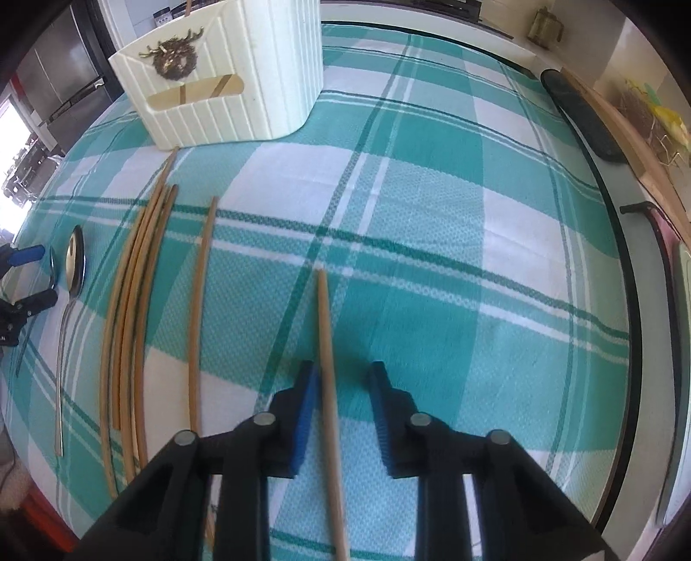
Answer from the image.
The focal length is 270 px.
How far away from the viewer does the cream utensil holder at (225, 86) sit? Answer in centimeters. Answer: 12.9 centimeters
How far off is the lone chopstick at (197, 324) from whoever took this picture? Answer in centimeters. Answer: 13.4 centimeters
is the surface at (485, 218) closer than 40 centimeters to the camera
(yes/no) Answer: Yes
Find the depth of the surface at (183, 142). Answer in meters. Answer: 0.180 meters
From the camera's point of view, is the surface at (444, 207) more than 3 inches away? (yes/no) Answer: Yes
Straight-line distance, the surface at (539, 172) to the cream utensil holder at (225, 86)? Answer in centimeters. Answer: 27.5 centimeters
